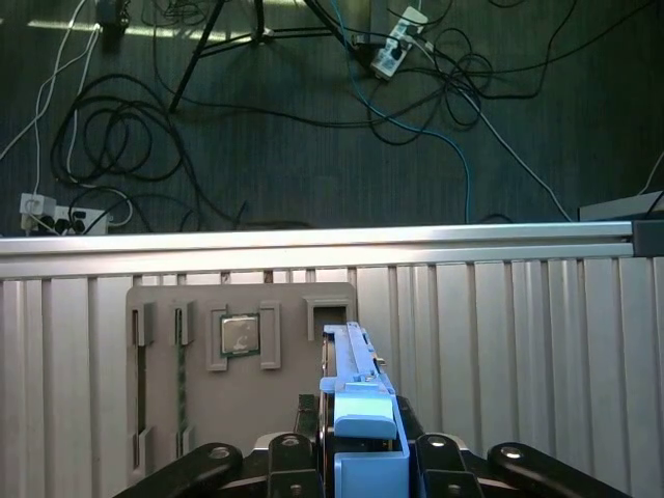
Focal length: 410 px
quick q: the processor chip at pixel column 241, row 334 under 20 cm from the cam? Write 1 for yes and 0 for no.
0
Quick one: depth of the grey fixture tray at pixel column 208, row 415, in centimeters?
36.6 cm
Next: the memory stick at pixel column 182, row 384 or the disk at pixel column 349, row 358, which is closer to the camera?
the disk
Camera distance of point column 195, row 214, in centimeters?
120.6 cm
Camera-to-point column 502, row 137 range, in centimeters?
133.2 cm
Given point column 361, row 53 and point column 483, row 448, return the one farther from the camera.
point column 361, row 53
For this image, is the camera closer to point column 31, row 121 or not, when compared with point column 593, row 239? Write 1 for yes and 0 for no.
0
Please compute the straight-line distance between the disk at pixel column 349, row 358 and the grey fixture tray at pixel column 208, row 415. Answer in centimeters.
24.4 cm
